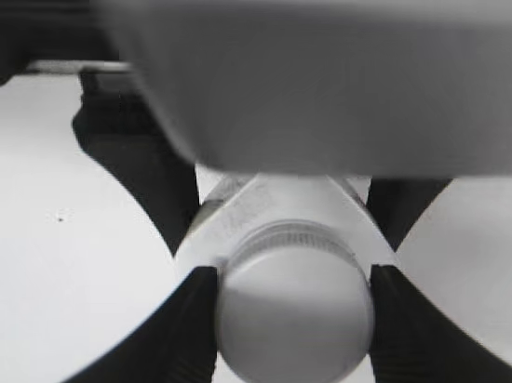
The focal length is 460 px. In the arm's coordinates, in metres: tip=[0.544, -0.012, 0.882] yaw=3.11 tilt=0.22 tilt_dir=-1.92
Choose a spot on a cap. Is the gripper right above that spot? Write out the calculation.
Cap: at (293, 321)
Spot straight below the gripper: (295, 302)
Error right in the image ≈ -0.002 m
Error up in the image ≈ 0.001 m
Image right, in the arm's axes = (cos(yaw), sin(yaw)) = (cos(3.11), sin(3.11)) = (-1.000, 0.032)
Image up, in the arm's axes = (-sin(yaw), cos(yaw)) = (-0.032, -1.000)
Move = error right · image right + error up · image up = -0.002 · (-1.000, 0.032) + 0.001 · (-0.032, -1.000) = (0.002, -0.001) m
Goal = tip + move = (0.544, -0.012) + (0.002, -0.001) = (0.546, -0.013) m
Distance to move = √(0.002² + (-0.001)²) = 0.002 m
Lined up (within 0.02 m)? 0.002 < 0.02, so yes
